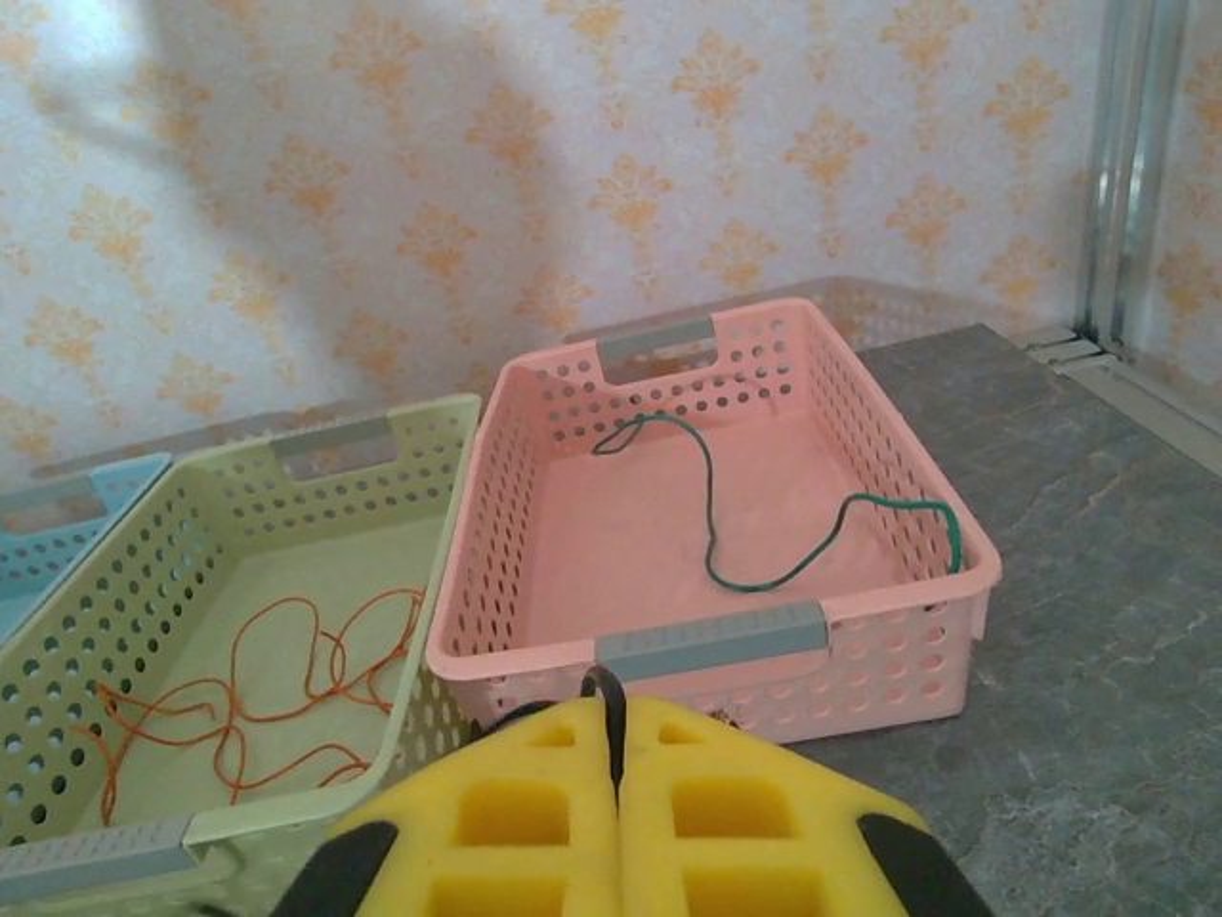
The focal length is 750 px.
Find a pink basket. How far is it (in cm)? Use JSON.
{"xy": [575, 572], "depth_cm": 42.8}
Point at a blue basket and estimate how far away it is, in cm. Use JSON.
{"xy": [35, 558], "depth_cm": 52.4}
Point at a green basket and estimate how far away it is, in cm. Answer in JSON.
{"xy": [333, 516], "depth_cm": 50.5}
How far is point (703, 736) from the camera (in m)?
0.079
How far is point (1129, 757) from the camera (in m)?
0.272
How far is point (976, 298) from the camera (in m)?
0.589
